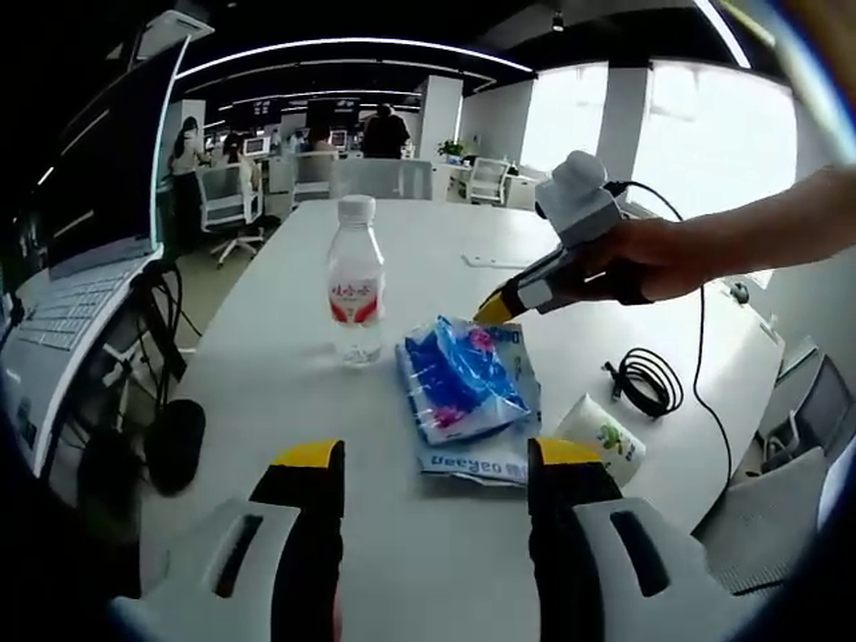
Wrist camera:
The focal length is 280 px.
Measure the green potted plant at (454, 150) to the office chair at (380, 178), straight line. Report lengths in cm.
Around 278.5 centimeters, point to point.
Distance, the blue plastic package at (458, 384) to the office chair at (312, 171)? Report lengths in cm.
241.4 centimeters
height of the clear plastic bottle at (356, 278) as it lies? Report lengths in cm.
I'd say 17.1 centimeters.
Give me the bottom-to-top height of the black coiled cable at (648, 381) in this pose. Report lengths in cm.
It's 2.0 centimeters tall.
